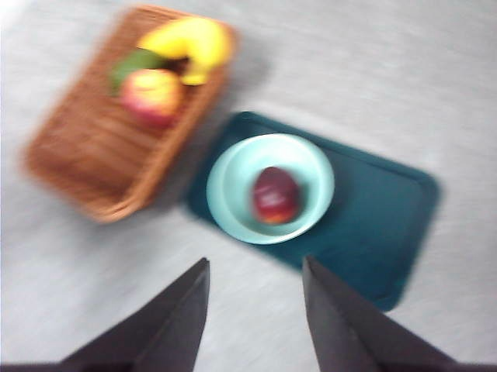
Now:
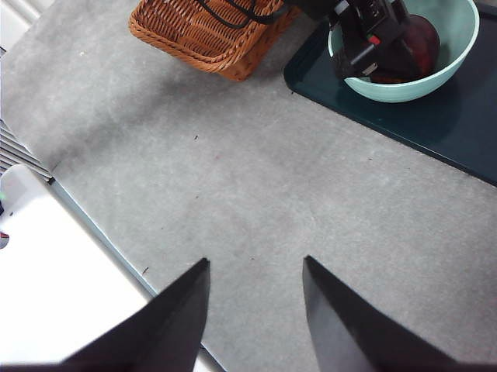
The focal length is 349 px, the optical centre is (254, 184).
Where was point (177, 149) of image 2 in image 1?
[85, 287]
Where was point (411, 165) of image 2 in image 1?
[298, 291]
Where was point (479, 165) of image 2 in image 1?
hidden
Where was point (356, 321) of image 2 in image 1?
on the gripper
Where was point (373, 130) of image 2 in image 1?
[265, 259]
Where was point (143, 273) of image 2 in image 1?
out of view
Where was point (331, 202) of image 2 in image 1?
[237, 333]
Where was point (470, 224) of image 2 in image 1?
hidden
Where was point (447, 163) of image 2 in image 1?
hidden
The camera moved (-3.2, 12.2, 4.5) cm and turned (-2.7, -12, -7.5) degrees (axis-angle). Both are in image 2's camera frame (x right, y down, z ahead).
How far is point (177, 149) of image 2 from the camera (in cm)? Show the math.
In image 1: (85, 287)
Lens distortion: small
Corrected for the turn = (85, 287) rotated by (2.7, 12, 7.5) degrees = (160, 246)
Shift in y = 246 - 149 = 97 px
Pixels from centre = 246 - 184 = 62 px
Depth = (focal length * move down - pixels from centre * move ahead) / shift = (349 * 12.2 - 62 * 4.5) / 97 = (4257.8 - 279) / 97 = 3978.8 / 97 = 41.0 cm
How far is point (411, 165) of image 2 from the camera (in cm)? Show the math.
In image 1: (298, 291)
Lens distortion: small
Corrected for the turn = (298, 291) rotated by (2.7, 12, 7.5) degrees = (360, 287)
Shift in y = 287 - 165 = 122 px
Pixels from centre = 287 - 184 = 103 px
Depth = (focal length * move down - pixels from centre * move ahead) / shift = (349 * 12.2 - 103 * 4.5) / 122 = (4257.8 - 463.5) / 122 = 3794.3 / 122 = 31.1 cm
